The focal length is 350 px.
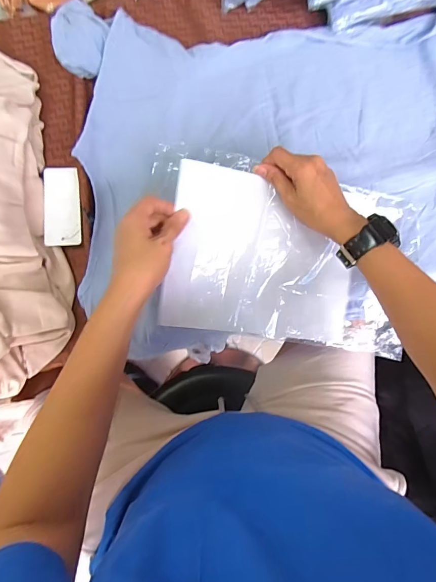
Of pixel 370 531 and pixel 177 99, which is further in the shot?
pixel 177 99

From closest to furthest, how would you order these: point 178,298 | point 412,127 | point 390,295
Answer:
1. point 390,295
2. point 178,298
3. point 412,127

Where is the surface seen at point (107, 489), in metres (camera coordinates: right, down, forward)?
(-0.134, 0.241, 0.453)

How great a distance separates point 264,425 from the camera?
476 millimetres

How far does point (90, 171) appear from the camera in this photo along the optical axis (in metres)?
0.491

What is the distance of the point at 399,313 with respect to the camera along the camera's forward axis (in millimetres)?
372

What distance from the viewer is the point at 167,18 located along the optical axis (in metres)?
0.555

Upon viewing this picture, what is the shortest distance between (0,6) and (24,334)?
1.839 feet

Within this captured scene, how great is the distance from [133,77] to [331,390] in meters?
0.555

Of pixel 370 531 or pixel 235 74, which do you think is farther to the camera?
pixel 235 74

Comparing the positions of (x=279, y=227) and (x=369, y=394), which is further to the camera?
(x=369, y=394)

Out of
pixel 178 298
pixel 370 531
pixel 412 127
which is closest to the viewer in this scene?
pixel 370 531

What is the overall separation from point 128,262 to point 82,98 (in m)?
0.325

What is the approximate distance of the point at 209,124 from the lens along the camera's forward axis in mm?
530

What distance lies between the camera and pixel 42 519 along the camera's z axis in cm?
31.7

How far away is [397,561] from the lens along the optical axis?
22.1 cm

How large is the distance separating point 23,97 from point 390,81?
0.552 m

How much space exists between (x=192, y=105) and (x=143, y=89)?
75mm

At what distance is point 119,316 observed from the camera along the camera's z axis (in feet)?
1.150

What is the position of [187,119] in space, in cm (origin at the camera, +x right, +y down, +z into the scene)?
(-4.6, -26.4, 52.9)

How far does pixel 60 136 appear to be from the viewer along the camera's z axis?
0.526 meters

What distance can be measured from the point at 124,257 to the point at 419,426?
48.0 cm

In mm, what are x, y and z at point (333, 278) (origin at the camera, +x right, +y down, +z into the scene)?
(160, -18, 479)
